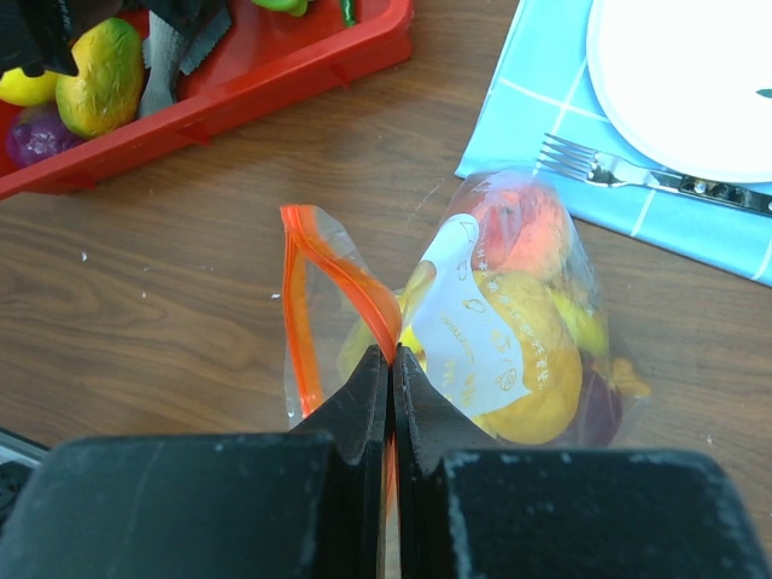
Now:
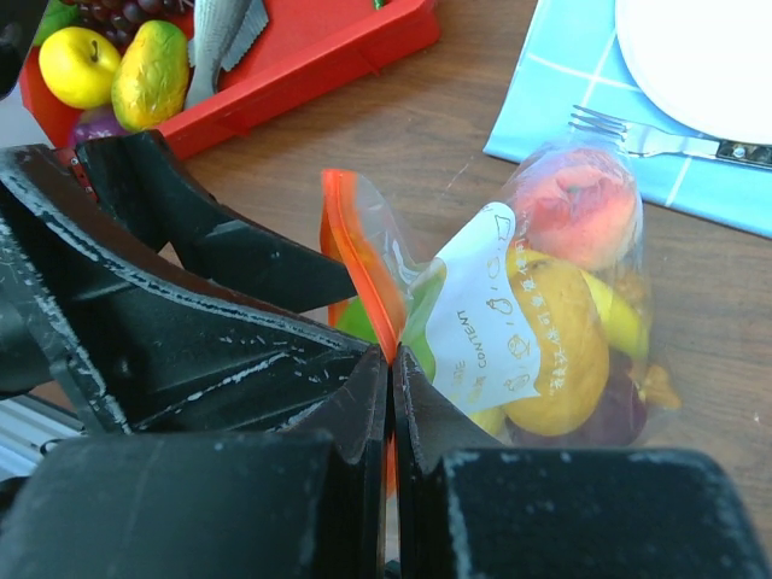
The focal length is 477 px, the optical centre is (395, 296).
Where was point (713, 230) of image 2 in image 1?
[674, 261]
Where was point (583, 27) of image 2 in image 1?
[554, 54]
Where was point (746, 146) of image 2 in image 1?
[706, 182]
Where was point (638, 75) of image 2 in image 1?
[607, 106]
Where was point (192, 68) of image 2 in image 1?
[147, 69]
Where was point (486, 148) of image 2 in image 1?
[458, 171]
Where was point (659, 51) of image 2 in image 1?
[627, 84]
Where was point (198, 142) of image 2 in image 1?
[154, 150]
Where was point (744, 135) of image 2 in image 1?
[705, 172]
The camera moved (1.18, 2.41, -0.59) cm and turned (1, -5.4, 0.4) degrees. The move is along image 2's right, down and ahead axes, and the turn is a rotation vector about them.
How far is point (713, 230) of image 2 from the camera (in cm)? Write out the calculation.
Same point in image 1: (674, 261)
Lens distortion: small
With the camera's turn undone = (674, 261) rotated by (-1, 5.4, -0.4) degrees = (737, 265)
Parallax in y = 265 − 230 = 35 px
Pixels from centre = 265 − 296 = -31 px
Depth = (focal length × move down − pixels from centre × move ahead) ÷ parallax = (477 × 2.41 − (-31) × (-0.59)) ÷ 35 = (1149.57 − 18.29) ÷ 35 = 1131.28 ÷ 35 = 32.3 cm
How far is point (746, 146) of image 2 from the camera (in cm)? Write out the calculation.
Same point in image 1: (706, 182)
Lens distortion: small
With the camera's turn undone = (706, 182) rotated by (-1, 5.4, -0.4) degrees = (772, 181)
Parallax in y = 181 − 146 = 35 px
Pixels from centre = 181 − 296 = -115 px
Depth = (focal length × move down − pixels from centre × move ahead) ÷ parallax = (477 × 2.41 − (-115) × (-0.59)) ÷ 35 = (1149.57 − 67.85) ÷ 35 = 1081.72 ÷ 35 = 30.9 cm
